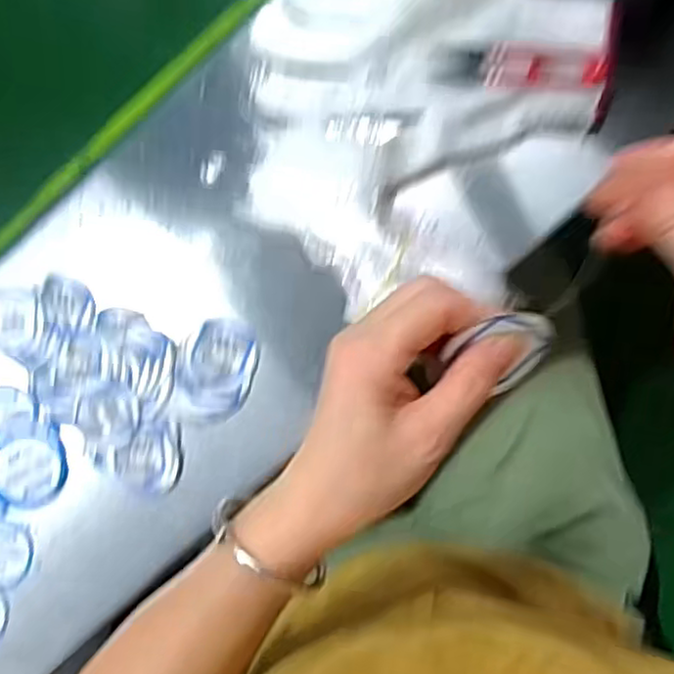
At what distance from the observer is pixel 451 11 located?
0.446 m

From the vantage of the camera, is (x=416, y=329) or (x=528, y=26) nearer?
(x=416, y=329)

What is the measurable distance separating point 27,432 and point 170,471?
0.342 ft

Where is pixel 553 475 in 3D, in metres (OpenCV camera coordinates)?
(0.169, 0.109, 0.535)

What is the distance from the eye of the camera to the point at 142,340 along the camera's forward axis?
45.7 centimetres

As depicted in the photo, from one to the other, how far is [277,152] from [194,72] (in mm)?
92

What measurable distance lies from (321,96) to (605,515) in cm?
37.3

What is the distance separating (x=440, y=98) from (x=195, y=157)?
0.165 meters

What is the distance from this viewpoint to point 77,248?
0.475m

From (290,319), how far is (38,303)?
0.174m

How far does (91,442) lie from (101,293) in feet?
0.335

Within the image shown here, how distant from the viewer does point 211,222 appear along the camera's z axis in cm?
46.9

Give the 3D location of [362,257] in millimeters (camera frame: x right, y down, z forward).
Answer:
(15, -47, 423)

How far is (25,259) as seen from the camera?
1.576 feet

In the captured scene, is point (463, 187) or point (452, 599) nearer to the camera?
point (452, 599)

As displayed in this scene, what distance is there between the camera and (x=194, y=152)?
476 millimetres

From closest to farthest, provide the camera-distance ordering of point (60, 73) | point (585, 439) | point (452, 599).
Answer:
point (452, 599) → point (585, 439) → point (60, 73)

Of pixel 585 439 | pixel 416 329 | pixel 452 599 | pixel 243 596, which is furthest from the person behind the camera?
pixel 585 439

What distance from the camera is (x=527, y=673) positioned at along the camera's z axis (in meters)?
0.295

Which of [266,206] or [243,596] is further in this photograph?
[266,206]

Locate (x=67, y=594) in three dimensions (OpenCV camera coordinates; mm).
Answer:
(-184, 175, 451)

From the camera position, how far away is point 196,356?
1.486 feet

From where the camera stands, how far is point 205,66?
489 millimetres
